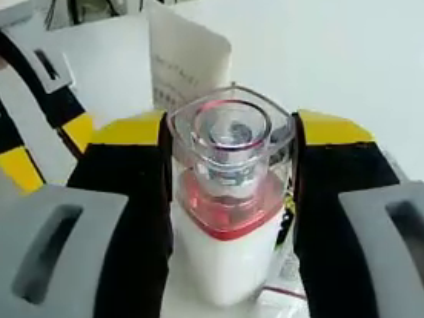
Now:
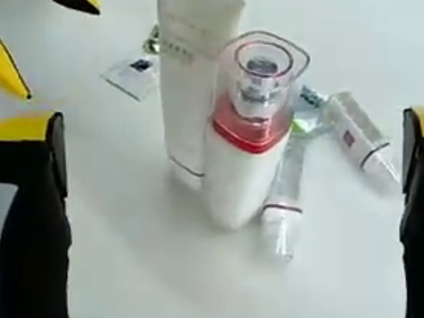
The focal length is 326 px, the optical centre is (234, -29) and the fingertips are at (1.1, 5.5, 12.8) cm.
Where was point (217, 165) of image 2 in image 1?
[196, 246]
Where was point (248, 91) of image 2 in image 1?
[213, 168]
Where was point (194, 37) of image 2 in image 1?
[182, 84]
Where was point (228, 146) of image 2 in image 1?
[198, 231]
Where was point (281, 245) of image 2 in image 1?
out of view
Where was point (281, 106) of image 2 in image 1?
[263, 181]
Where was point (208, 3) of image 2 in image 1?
[198, 49]
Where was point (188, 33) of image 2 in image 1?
[177, 79]
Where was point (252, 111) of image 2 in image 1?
[224, 189]
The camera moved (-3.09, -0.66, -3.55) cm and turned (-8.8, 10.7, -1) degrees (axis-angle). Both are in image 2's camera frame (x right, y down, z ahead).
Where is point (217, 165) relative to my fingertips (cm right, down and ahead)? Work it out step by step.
Match in image 1: (196, 246)
Lens distortion: noticeable, but triangulation still works here
With the camera's turn undone = (196, 246) rotated by (8.8, -10.7, 1) degrees = (136, 177)
Disparity in x = 136 - 217 = -81 px
Pixels from centre = 136 - 234 = -98 px
Depth = (focal length × move right - pixels from centre × move ahead) / disparity = (326 × (-3.09) - (-98) × (-3.55)) / (-81) = (-1007.34 - 347.9) / (-81) = -1355.24 / (-81) = 16.7 cm
Right of the camera ≈ -1.0 cm
Down from the camera ≈ 11.4 cm
From the fingertips = (right, down, depth) - fingertips = (-1.0, 11.4, 16.7) - (1.1, 5.5, 12.8) = (-2.1, 5.9, 3.9) cm
Between the fingers? no
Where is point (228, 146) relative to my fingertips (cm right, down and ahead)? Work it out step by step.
Match in image 1: (198, 231)
Lens distortion: noticeable, but triangulation still works here
With the camera's turn undone = (198, 231) rotated by (8.8, -10.7, 1) degrees = (137, 164)
Disparity in x = 137 - 228 = -91 px
Pixels from centre = 137 - 234 = -97 px
Depth = (focal length × move right - pixels from centre × move ahead) / disparity = (326 × (-3.09) - (-97) × (-3.55)) / (-91) = (-1007.34 - 344.35) / (-91) = -1351.69 / (-91) = 14.9 cm
Right of the camera ≈ -0.3 cm
Down from the camera ≈ 9.0 cm
From the fingertips = (right, down, depth) - fingertips = (-0.3, 9.0, 14.9) - (1.1, 5.5, 12.8) = (-1.4, 3.5, 2.1) cm
Between the fingers? no
